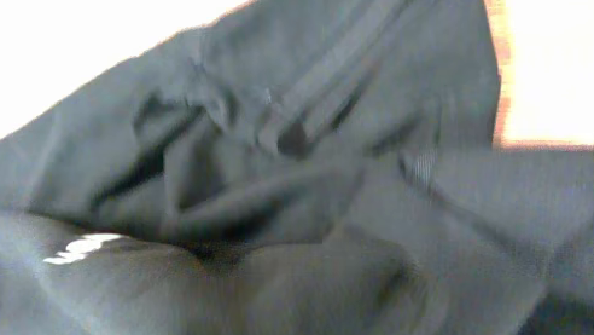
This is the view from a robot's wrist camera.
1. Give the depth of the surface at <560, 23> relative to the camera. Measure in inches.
approximately 7.2in
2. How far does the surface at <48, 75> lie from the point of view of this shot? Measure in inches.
approximately 11.4in
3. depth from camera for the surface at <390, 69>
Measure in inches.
approximately 7.7in
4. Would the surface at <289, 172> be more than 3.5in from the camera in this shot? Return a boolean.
true
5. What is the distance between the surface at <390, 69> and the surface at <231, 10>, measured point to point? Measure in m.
approximately 0.099m
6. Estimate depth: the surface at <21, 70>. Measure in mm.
approximately 300mm
